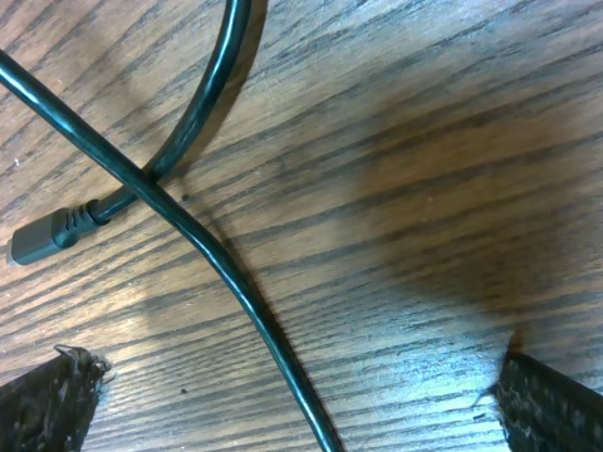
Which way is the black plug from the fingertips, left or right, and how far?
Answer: left: 6.8 centimeters
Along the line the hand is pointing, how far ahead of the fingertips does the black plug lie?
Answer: around 2.4 centimeters
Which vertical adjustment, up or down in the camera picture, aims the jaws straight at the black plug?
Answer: up
